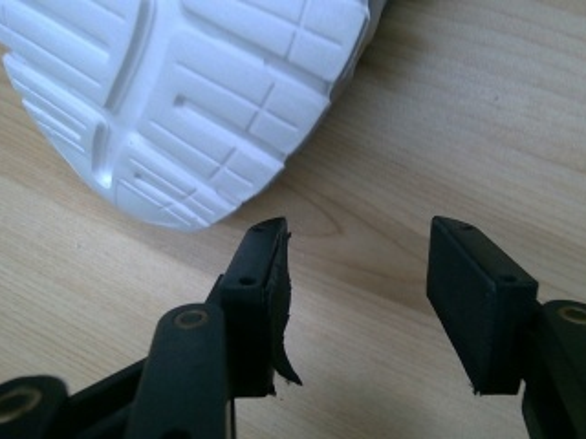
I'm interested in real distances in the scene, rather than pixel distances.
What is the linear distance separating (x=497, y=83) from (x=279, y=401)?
0.141 meters

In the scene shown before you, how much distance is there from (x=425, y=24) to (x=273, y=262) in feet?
0.378

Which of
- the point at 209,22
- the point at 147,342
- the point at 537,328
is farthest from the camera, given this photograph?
the point at 147,342

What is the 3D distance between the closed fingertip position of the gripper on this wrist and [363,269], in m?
0.036

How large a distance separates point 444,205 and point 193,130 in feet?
0.296

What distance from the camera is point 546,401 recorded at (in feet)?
0.204

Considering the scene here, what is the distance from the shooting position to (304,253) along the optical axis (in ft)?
0.486

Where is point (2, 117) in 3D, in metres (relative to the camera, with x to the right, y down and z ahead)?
(-0.119, -0.042, 0.173)

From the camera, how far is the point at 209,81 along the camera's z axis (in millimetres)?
92

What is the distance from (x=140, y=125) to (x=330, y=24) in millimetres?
57

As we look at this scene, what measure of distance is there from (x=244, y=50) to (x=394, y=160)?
76 millimetres

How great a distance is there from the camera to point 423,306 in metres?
0.139

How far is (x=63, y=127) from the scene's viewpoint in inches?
4.82

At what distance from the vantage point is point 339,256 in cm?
14.6

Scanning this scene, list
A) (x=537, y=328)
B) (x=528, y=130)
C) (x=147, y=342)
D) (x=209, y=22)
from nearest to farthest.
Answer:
(x=537, y=328), (x=209, y=22), (x=528, y=130), (x=147, y=342)

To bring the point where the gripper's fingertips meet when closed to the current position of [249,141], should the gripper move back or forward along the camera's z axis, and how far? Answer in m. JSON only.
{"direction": "back", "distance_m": 0.018}

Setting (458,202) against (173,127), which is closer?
(173,127)

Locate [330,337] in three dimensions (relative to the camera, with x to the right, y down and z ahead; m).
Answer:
(0.014, 0.043, 0.145)

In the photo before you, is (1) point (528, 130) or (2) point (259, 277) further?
(1) point (528, 130)

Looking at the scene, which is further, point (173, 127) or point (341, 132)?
point (341, 132)

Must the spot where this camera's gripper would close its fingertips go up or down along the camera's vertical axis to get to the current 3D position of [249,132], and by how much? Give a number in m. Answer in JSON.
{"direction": "up", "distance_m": 0.026}

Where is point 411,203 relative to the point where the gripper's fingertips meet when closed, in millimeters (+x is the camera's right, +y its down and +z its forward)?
(25, -12, 31)

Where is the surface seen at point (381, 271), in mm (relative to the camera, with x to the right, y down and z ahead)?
(32, 19, 143)

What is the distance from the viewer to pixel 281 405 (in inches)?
5.76

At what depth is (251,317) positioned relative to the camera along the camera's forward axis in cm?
7.3

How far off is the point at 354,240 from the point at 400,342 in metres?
0.040

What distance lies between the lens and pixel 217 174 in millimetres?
102
